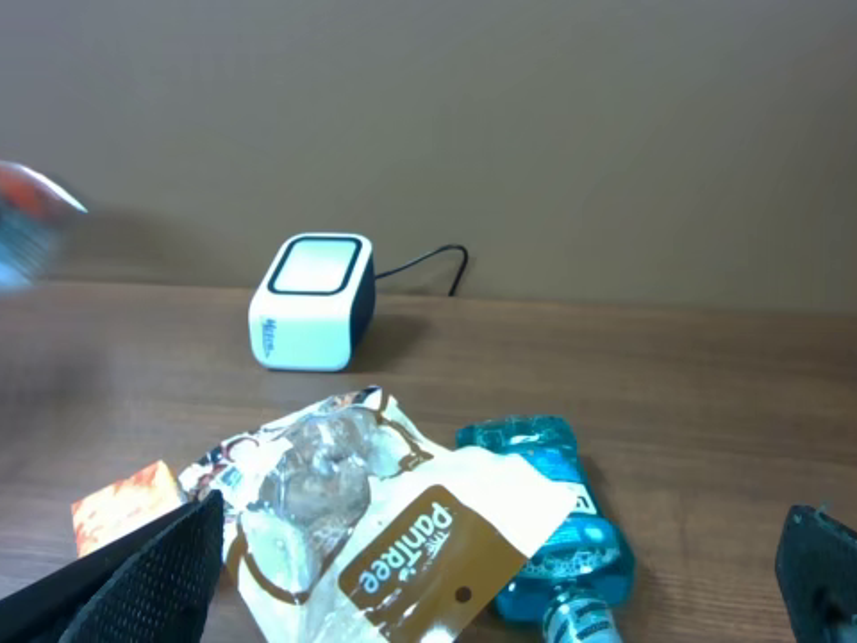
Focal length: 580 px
To slide the blue bottle located at (x=574, y=579) horizontally in the image until it touches the white barcode scanner, which way does the blue bottle located at (x=574, y=579) move, left or right?
left
If the white barcode scanner and the blue bottle located at (x=574, y=579) are sorted by x with reverse=True, which ends up last, the white barcode scanner or the blue bottle located at (x=574, y=579)?
the white barcode scanner
